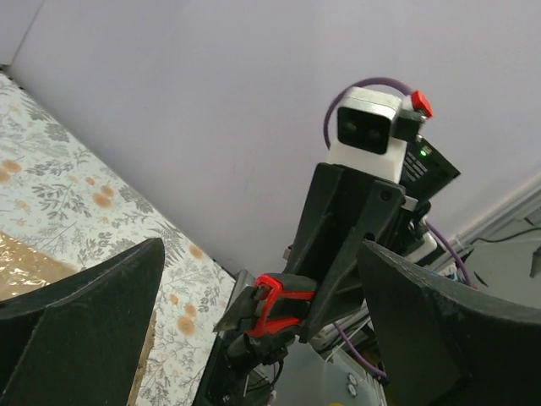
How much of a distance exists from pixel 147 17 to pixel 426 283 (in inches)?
31.30

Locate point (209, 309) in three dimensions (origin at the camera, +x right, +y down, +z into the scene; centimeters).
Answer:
(-11.2, 21.3, 67.9)

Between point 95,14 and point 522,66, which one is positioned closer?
point 522,66

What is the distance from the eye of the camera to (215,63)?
71.4cm

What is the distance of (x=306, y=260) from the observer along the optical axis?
0.24m

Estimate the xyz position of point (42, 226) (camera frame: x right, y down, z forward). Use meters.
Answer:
(-0.353, 0.032, 0.524)

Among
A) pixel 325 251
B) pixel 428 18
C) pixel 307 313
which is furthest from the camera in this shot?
pixel 428 18

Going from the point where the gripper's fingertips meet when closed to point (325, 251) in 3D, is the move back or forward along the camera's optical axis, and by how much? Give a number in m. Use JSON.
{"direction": "forward", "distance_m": 0.116}

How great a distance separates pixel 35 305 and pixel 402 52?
759 mm

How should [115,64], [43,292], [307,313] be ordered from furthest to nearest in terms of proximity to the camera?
[115,64] → [307,313] → [43,292]

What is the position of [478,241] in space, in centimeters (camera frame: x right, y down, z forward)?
(49.8, 8.2, 76.0)

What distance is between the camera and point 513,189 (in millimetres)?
735

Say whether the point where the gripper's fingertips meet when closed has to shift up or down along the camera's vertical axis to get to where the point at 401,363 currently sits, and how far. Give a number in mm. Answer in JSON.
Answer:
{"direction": "down", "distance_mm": 31}

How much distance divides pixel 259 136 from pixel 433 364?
2.301 feet

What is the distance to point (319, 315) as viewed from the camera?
0.671 feet

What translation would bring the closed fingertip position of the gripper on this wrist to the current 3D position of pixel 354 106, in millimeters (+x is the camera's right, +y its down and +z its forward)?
(66, -89, 87)

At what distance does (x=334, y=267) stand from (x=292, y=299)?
5.5 centimetres

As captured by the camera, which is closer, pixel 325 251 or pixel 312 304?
pixel 312 304

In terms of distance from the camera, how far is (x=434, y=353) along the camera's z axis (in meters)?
0.08

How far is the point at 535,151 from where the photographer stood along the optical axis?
0.71 metres

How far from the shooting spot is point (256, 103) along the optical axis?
0.73m

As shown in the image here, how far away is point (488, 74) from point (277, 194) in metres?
0.50

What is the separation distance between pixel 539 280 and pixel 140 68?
3.701 feet

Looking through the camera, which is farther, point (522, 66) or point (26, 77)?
point (26, 77)

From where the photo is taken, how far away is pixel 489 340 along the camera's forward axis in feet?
0.21

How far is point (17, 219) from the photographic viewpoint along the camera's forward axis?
50.0 centimetres

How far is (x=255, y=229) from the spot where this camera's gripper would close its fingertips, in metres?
0.68
